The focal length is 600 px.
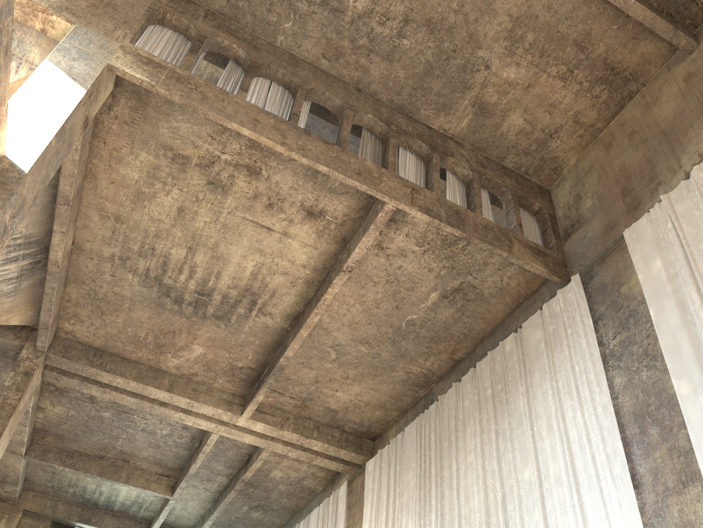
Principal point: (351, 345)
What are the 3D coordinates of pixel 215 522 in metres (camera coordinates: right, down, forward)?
(-4.67, 6.10, 20.80)

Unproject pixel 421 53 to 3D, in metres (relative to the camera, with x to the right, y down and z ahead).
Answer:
(1.22, -5.04, 10.42)

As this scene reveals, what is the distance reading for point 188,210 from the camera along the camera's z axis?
34.8ft

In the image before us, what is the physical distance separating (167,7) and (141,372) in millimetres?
7700

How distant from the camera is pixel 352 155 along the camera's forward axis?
9.62 meters

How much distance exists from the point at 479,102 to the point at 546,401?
18.2ft

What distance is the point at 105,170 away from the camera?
33.2ft

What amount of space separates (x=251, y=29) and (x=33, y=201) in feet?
17.5

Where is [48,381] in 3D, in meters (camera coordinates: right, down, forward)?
(-7.54, 0.90, 15.02)

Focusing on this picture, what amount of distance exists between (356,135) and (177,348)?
6.10m

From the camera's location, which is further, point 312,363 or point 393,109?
point 312,363

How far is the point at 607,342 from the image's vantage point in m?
9.18

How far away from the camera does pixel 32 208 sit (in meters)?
10.5

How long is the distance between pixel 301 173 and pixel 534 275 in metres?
4.66

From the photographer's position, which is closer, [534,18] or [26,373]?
[534,18]

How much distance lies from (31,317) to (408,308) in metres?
8.06

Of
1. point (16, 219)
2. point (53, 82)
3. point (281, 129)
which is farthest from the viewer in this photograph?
point (281, 129)

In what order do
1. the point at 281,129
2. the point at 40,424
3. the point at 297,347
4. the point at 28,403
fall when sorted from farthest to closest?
the point at 40,424, the point at 28,403, the point at 297,347, the point at 281,129

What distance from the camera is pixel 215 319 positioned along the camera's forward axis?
41.9 feet

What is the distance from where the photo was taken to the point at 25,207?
269 inches

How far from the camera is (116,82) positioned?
29.3 feet

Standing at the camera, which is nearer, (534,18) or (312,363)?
(534,18)

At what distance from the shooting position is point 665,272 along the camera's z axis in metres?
8.33
